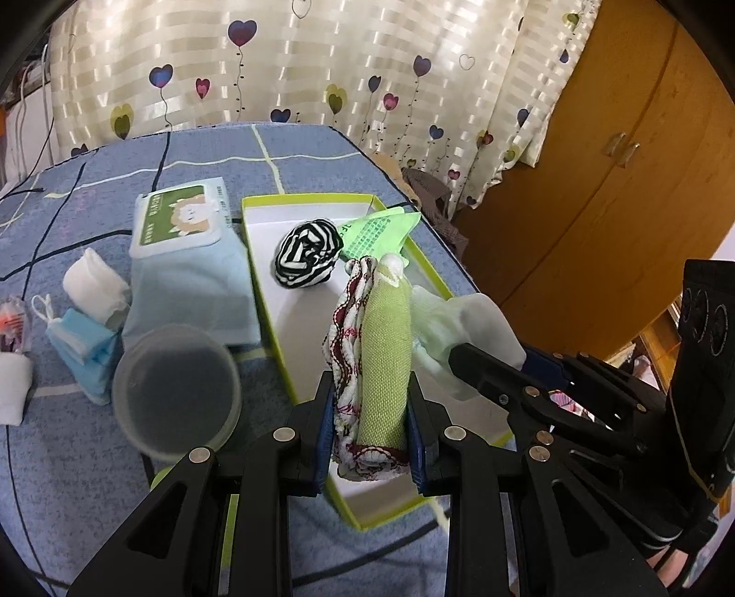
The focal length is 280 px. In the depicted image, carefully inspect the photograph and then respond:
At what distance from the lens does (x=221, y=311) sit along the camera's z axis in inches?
6.10

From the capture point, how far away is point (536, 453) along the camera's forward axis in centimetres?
6.3

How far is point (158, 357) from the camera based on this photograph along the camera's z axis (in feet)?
0.37

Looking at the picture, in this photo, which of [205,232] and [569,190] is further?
[569,190]

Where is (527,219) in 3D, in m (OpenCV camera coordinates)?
(0.553, -0.302, 0.815)

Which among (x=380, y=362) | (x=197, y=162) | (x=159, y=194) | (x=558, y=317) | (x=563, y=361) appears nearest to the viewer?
(x=380, y=362)

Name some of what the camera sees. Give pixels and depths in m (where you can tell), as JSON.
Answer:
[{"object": "black-and-white striped sock ball", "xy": [305, 256], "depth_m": 0.227}, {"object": "green-rimmed tray", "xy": [257, 256]}, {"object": "green towel roll", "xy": [383, 363], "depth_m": 0.106}, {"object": "wet-wipe pack", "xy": [183, 220], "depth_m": 0.152}]

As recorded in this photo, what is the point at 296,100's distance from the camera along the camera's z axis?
1.606ft

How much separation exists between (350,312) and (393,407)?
0.05 m

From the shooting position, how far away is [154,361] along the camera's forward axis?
11.1cm

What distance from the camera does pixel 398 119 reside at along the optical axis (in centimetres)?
66.2

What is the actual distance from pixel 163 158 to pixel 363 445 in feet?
1.52

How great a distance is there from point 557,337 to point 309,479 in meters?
1.02

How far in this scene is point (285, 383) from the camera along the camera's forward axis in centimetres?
18.2

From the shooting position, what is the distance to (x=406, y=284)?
14.2 centimetres

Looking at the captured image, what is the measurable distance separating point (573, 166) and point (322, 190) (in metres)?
0.81

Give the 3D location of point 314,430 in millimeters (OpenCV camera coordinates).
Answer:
(-16, 38, 82)

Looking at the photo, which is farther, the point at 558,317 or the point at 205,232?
the point at 558,317
